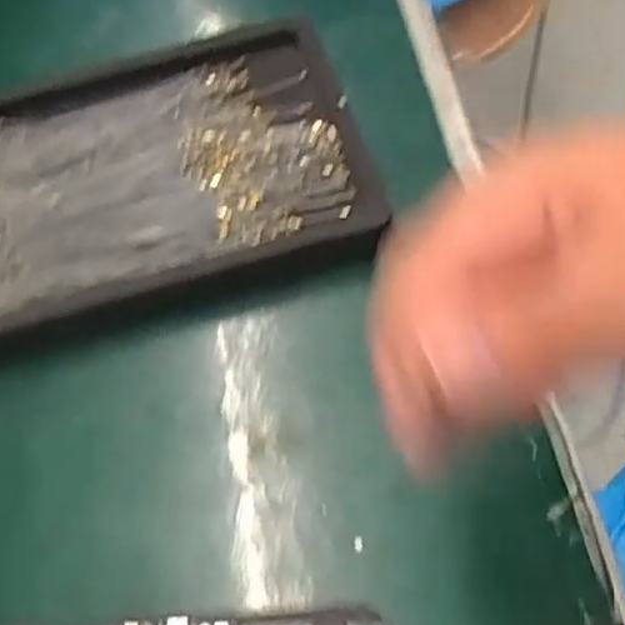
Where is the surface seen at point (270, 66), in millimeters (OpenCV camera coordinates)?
(-23, -138, 435)

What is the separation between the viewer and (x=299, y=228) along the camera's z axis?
373 millimetres

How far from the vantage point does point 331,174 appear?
1.266 ft

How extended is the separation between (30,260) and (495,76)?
29.20 inches

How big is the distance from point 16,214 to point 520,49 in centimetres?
73.8

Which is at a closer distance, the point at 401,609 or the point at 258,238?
the point at 401,609

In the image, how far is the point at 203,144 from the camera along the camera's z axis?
0.39 m

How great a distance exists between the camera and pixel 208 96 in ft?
1.37

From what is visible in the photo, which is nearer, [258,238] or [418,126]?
[258,238]

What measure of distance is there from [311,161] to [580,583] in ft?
0.74

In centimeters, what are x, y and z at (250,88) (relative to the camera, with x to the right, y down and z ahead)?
(-3.4, -12.4, 42.7)

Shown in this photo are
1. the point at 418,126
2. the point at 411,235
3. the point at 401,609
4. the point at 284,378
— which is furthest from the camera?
the point at 418,126

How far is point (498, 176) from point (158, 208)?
9.00 inches

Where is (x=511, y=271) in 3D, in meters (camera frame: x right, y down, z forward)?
(0.042, -0.009, 0.163)

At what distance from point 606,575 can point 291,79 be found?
0.947ft

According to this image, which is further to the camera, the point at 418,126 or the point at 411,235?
the point at 418,126

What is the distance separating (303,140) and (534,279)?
0.840 ft

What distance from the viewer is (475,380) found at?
0.15 metres

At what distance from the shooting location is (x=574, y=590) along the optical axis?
290 mm

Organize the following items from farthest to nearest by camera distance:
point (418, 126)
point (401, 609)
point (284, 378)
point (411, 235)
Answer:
point (418, 126)
point (284, 378)
point (401, 609)
point (411, 235)

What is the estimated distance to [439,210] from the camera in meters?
0.19

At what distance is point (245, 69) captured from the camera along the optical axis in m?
0.43

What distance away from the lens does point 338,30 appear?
45.7 cm
